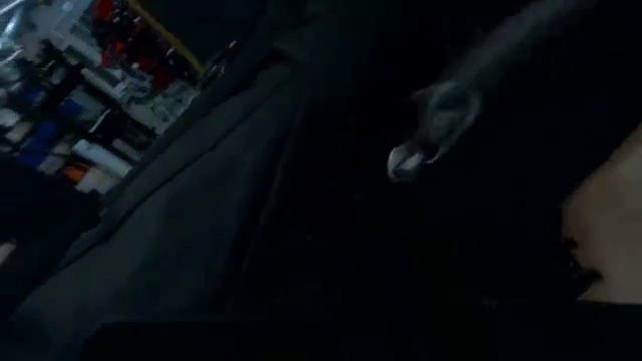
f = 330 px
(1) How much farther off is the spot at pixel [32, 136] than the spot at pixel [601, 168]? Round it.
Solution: Close to 2.9 metres.
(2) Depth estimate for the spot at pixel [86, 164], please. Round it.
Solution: Depth: 3.3 metres.
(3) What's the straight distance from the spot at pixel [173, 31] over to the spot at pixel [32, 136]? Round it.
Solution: Approximately 2.7 metres.
